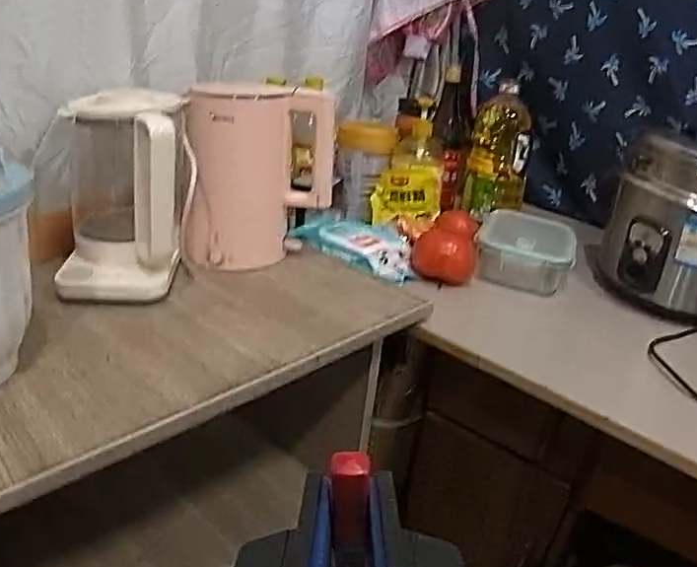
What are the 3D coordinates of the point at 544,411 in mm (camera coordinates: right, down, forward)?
(267, 171, 780)

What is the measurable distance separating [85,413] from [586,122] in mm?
1061

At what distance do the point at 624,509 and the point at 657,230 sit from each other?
38.9 centimetres

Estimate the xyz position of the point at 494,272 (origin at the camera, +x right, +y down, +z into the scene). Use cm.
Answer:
(21.3, -1.7, 87.0)

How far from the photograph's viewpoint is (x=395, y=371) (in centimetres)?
90.2

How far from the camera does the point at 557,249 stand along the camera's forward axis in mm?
850

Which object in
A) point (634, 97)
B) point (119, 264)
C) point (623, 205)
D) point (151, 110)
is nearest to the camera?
point (151, 110)

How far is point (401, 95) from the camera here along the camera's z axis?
1188mm

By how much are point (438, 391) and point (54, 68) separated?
708 millimetres

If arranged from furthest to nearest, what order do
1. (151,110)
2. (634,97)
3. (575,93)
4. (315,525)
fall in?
(575,93) > (634,97) > (151,110) > (315,525)

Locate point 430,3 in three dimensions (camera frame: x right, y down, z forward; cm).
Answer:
(15.7, -54.6, 108.4)

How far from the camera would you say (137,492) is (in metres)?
0.838

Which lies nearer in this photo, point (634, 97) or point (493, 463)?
point (493, 463)

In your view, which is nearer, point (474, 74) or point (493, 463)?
point (493, 463)

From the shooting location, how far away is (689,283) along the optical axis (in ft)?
2.576

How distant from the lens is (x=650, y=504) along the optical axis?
0.654m

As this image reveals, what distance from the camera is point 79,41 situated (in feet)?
2.189

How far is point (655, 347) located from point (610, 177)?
1.694 feet

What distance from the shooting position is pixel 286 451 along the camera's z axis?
0.968 metres

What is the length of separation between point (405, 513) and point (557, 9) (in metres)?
1.020

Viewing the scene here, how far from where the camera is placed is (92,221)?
690 millimetres

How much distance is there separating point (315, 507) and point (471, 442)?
82.7 cm

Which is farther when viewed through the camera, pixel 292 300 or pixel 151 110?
pixel 292 300
